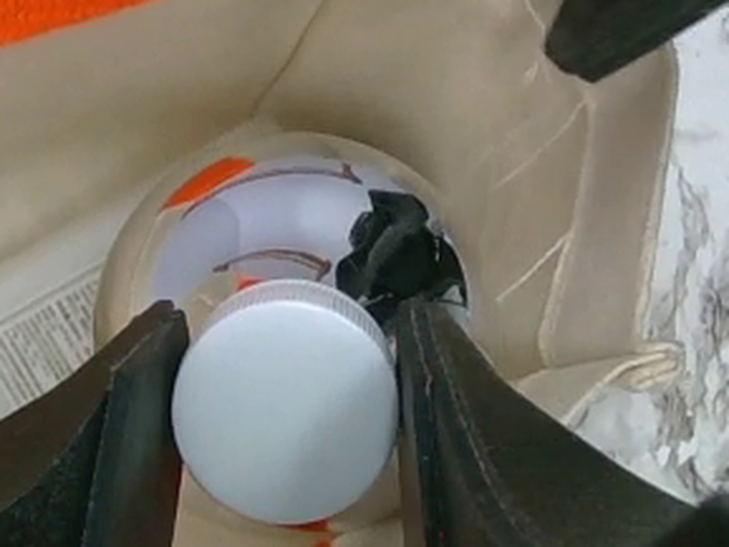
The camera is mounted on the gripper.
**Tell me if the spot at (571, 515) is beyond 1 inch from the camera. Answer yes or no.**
Yes.

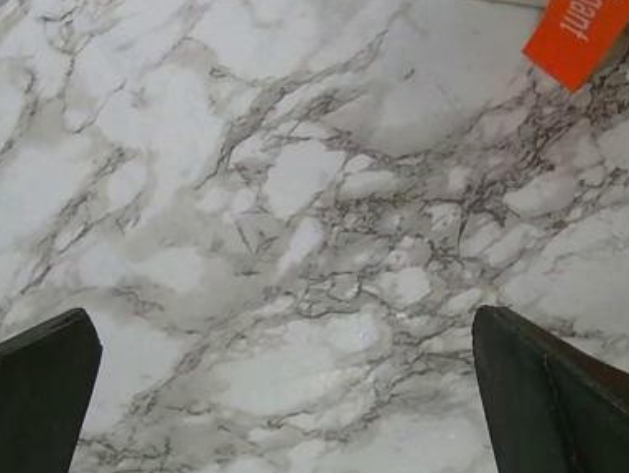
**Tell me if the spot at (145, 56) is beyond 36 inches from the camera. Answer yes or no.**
No.

